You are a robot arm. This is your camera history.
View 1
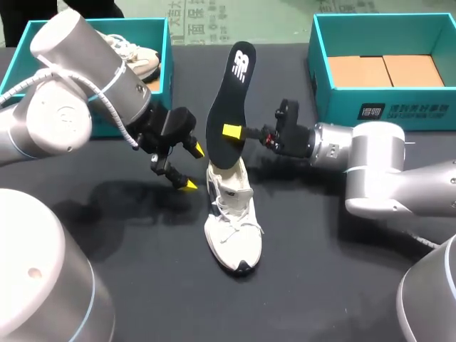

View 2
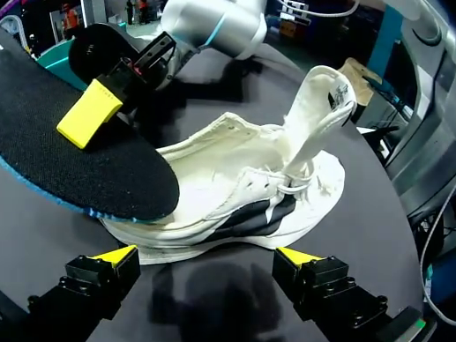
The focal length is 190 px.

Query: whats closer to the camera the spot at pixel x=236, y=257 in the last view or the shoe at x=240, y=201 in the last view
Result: the shoe at x=240, y=201 in the last view
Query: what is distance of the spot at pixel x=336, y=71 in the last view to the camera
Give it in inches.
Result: 4.2 inches
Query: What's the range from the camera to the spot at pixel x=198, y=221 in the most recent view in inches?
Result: 5.0 inches
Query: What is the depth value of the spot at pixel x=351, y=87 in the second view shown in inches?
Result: 3.7 inches
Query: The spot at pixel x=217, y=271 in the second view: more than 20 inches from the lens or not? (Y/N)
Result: N
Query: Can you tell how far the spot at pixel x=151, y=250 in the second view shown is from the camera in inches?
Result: 6.2 inches
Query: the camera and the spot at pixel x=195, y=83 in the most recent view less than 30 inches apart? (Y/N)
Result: Y
